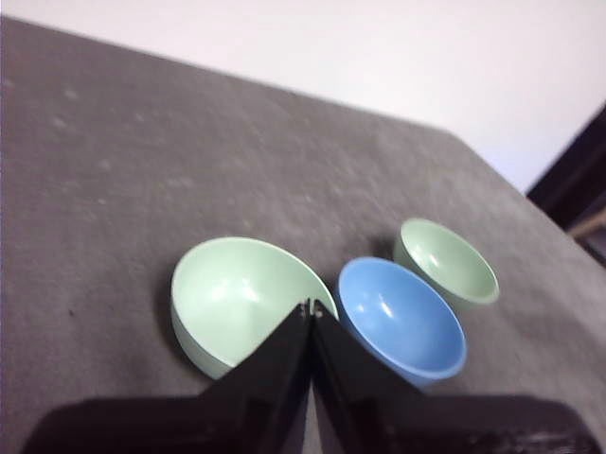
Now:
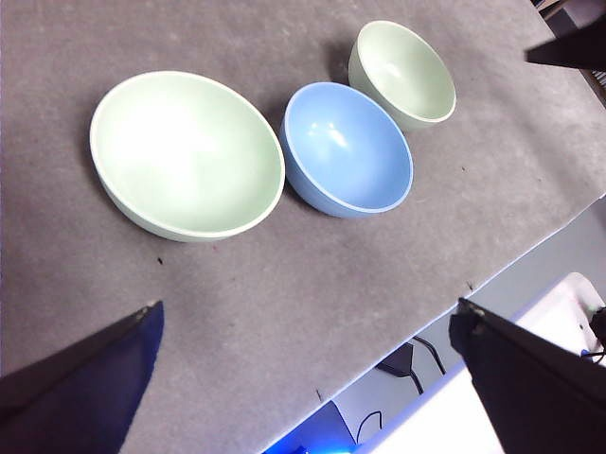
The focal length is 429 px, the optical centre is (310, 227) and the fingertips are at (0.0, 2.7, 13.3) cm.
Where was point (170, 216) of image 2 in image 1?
[229, 353]
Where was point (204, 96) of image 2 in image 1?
[268, 260]
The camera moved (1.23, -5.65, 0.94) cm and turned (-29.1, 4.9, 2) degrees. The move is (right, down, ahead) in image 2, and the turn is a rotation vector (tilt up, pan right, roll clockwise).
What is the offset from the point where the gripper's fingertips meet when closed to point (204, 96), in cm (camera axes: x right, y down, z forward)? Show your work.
Same point in image 1: (268, 260)
Lens distortion: small
Without the rotation = (268, 260) rotated by (29.1, -4.9, -2) degrees = (221, 31)
Parallax in y = 31 - 96 = -65 px
Pixels from centre = 31 - 227 = -196 px
Depth = (focal length * move down - pixels from centre * move ahead) / parallax = (429 * (-5.65) - (-196) * 0.94) / (-65) = (-2423.85 - (-184.24)) / (-65) = -2239.61 / (-65) = 34.5 cm
Right of the camera = (x - centre x) * depth / focal length = (204 - 310) * 34.5 / 429 = -8.5 cm
Down from the camera = (y - centre y) * depth / focal length = (96 - 227) * 34.5 / 429 = -10.5 cm
From the fingertips = (right, down, depth) - fingertips = (-8.5, -10.5, 34.5) - (0.0, 2.7, 13.3) = (-8.5, -13.2, 21.2) cm
Is that point where the fingertips would close? no
